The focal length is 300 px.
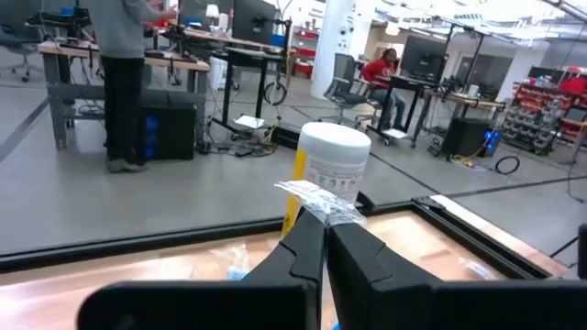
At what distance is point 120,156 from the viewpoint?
232.2cm

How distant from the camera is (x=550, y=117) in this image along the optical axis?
15.188 ft

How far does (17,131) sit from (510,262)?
366.4 cm

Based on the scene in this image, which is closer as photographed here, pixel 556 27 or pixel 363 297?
pixel 363 297

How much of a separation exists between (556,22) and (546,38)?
22.0 centimetres

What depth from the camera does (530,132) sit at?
479.3cm

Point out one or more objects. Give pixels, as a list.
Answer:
- wrapped toothbrush (320, 199)

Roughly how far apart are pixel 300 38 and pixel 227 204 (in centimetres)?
422.4

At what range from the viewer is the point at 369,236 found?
3.18 inches

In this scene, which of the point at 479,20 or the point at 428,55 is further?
the point at 479,20

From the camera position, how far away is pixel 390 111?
415.7 cm

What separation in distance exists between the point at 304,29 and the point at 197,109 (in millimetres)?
3463

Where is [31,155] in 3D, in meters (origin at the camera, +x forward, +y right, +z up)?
(2.327, -2.094, 0.098)

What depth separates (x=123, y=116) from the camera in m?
2.20

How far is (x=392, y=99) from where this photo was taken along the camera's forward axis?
162.72 inches

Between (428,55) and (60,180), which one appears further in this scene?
(428,55)

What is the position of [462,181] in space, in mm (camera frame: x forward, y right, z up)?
(3410, 1922, -164)

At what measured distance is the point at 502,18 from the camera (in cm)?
464.1
